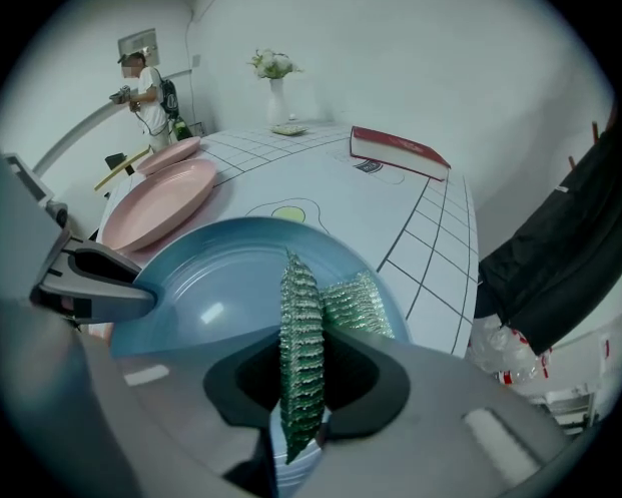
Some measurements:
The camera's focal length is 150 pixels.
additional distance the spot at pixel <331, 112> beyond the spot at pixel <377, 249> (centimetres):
46.0
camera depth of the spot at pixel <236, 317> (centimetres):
11.6
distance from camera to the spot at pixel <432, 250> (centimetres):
17.8
